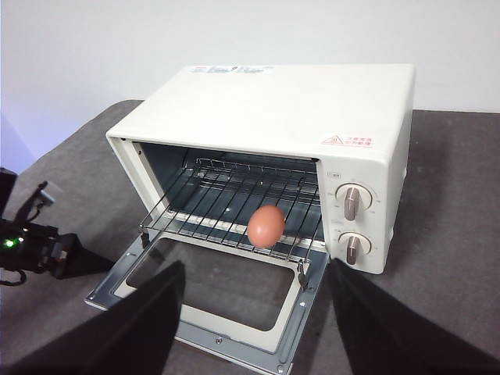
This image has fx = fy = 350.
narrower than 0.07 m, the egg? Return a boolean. true
